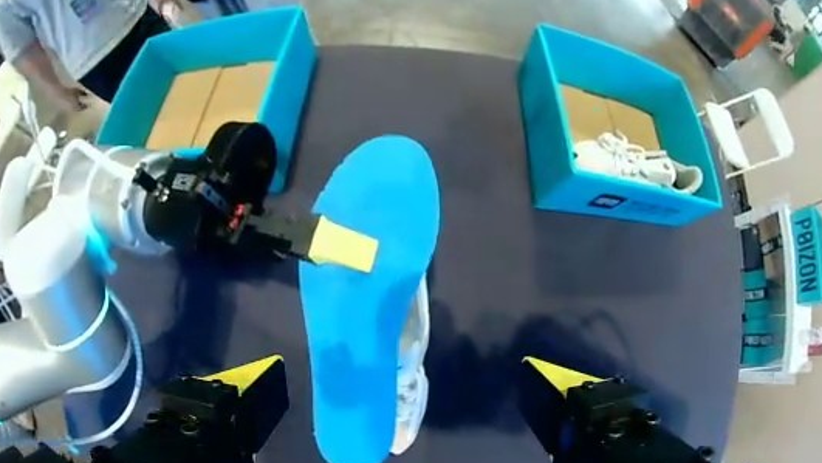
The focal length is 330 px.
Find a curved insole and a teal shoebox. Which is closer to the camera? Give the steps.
Curved insole: pixel (384, 195), depth ≈ 22.5 cm
Teal shoebox: pixel (562, 58), depth ≈ 49.6 cm
Compare the depths: 22.5 < 49.6
Closer: curved insole
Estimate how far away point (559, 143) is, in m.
0.402
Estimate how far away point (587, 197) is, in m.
0.434
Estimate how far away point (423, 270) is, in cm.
20.6
